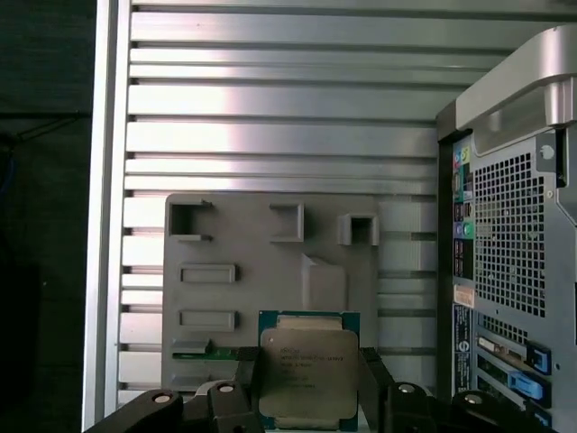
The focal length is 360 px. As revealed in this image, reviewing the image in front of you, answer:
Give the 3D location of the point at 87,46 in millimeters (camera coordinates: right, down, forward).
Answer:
(-700, -609, 1240)

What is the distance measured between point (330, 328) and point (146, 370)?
0.943 feet

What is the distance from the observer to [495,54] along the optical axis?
37.9cm

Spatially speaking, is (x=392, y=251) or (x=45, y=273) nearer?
(x=392, y=251)

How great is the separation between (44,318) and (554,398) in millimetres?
1385

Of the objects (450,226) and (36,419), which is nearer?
(450,226)

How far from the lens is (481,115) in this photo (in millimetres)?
281

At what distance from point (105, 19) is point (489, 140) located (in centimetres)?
40.2

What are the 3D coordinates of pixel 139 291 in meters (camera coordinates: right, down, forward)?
(-0.153, 0.074, 0.369)

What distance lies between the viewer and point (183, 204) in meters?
0.331

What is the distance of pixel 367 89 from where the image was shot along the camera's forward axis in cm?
37.8

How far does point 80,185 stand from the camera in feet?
3.961

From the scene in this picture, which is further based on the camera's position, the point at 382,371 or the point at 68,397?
the point at 68,397

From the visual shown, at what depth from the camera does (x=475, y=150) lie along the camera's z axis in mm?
315

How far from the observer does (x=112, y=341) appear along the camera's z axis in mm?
366

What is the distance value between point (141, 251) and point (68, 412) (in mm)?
1160

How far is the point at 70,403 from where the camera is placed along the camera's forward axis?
46.29 inches

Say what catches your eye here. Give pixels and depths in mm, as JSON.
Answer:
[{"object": "cpu", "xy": [308, 374], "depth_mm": 152}, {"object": "grey fixture", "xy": [270, 262], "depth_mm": 364}]
